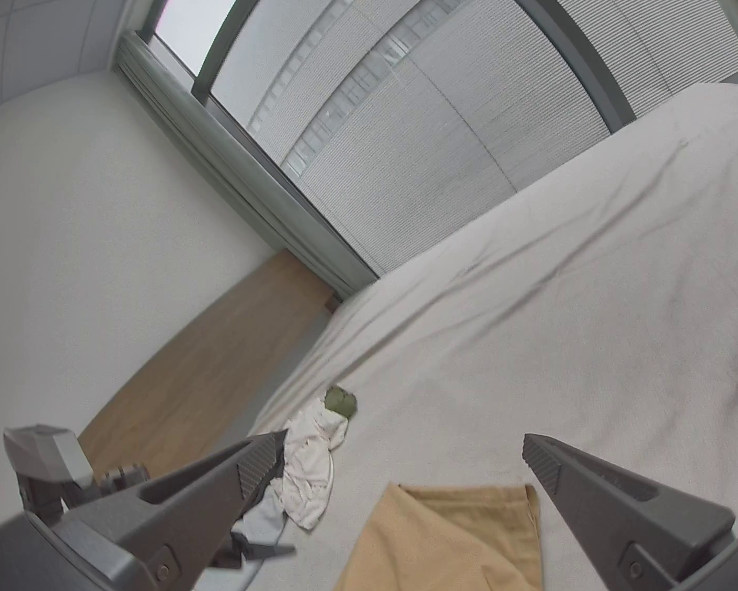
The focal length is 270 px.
Operator: How far does point (x=358, y=493) lie from the point of view of this shot?
Options: 35.6 cm | 62.7 cm
Robot: 35.6 cm
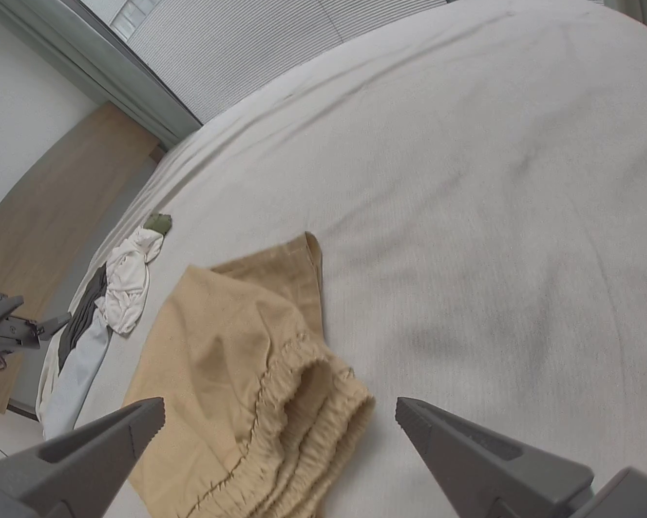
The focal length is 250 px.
Operator: How far does point (x=319, y=78) lie from the point of view of this shot?
Options: 35.2 cm | 57.4 cm | 21.6 cm
Robot: 57.4 cm
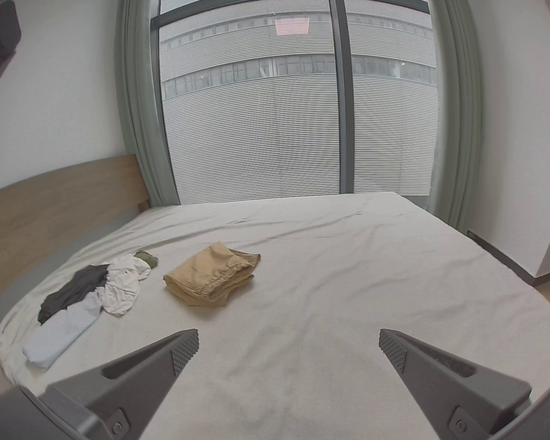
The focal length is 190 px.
Operator: How far does point (x=192, y=182) lie from the point of view of this shot?
Options: 1477.2 cm | 327.4 cm | 154.2 cm | 695.5 cm
Robot: 154.2 cm
